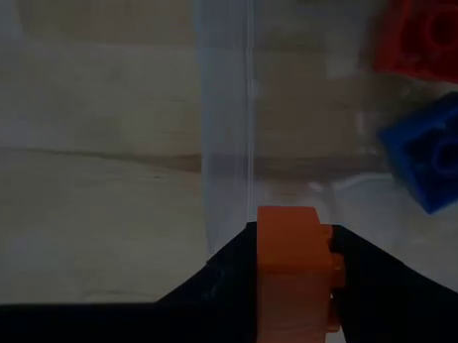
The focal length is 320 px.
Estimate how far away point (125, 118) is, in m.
0.141
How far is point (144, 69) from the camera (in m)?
0.133
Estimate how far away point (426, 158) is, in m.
0.118
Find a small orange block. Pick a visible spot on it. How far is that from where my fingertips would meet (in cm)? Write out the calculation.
Where the fingertips would meet: pixel (298, 234), depth ≈ 10.9 cm
Small orange block: pixel (293, 278), depth ≈ 7.6 cm
Forward = object depth − fingertip depth = 7.6 − 10.9 = -3.3 cm
Right of the fingertips ≈ -0.4 cm
Down from the fingertips ≈ 0.5 cm
Straight-line distance = √(forward² + right² + down²) = √((-3.3)² + (-0.4)² + 0.5²) = 3.4 cm
